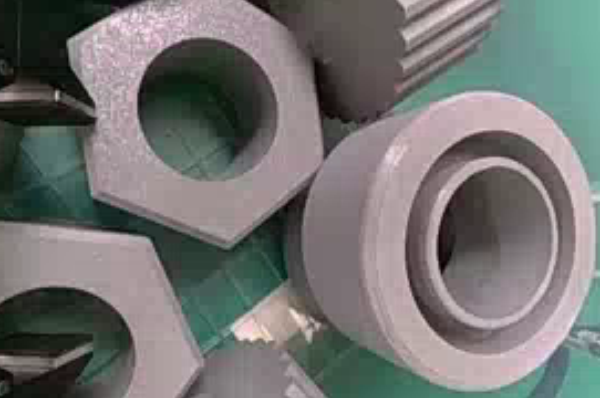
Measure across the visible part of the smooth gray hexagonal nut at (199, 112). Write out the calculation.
Actual span ≈ 8.1 cm
Endpoints: (90, 129), (315, 95)
Span in the image = √((315 - 90)² + (129 - 95)²) = 228 px
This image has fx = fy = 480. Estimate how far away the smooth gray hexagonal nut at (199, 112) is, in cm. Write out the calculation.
Depth = focal length · actual span / span in the image = 480 · 8.1 / 228 = 17.1 cm
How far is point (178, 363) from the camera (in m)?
0.171
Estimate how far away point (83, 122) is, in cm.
15.2
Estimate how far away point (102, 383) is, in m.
0.187
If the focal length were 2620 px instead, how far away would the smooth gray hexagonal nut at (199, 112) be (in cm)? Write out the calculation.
Depth = focal length · actual span / span in the image = 2620 · 8.1 / 228 = 93.1 cm
